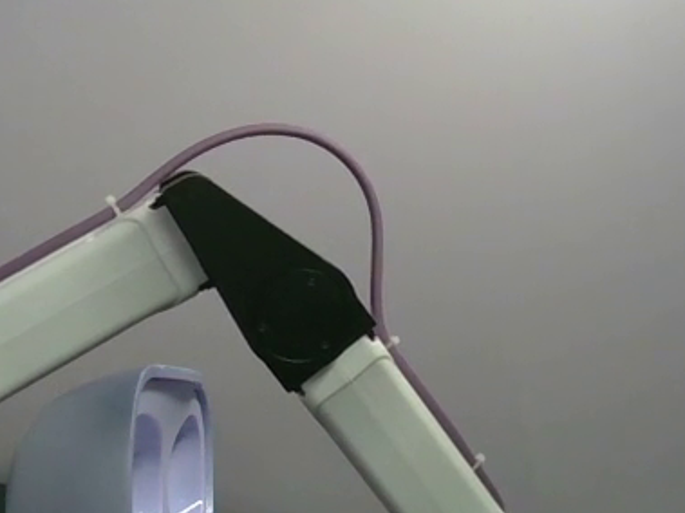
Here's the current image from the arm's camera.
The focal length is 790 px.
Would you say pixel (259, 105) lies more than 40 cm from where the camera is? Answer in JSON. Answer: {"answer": true}
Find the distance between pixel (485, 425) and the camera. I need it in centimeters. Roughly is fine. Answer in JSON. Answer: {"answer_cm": 85}
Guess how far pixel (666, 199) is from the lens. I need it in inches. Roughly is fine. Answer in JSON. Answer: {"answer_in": 31}
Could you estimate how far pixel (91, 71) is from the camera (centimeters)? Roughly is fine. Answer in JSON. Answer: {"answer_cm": 89}
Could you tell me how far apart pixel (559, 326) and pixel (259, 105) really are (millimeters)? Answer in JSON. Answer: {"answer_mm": 393}
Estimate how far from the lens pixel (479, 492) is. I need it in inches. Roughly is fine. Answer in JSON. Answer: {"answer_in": 18}
